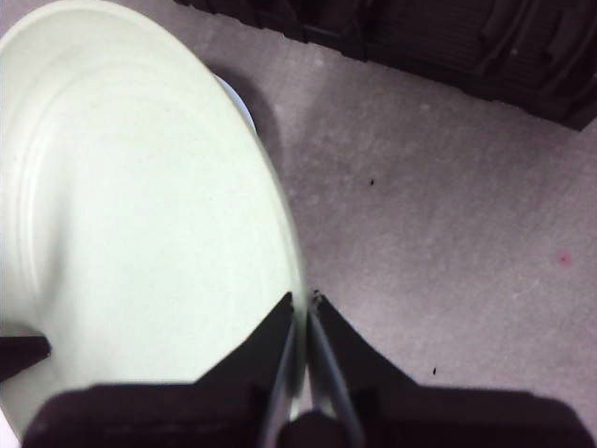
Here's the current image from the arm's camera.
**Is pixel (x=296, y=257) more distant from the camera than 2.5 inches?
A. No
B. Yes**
B

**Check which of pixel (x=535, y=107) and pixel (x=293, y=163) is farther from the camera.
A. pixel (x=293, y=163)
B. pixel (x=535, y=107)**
A

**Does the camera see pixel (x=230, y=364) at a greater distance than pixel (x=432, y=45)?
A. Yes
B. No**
B

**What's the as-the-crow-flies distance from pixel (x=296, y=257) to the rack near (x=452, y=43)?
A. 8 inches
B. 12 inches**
B

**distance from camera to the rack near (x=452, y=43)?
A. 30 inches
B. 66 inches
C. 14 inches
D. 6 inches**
C

